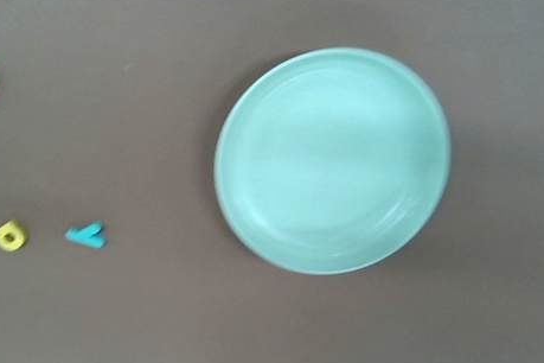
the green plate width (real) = 20.2 cm.
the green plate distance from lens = 41.1 cm.
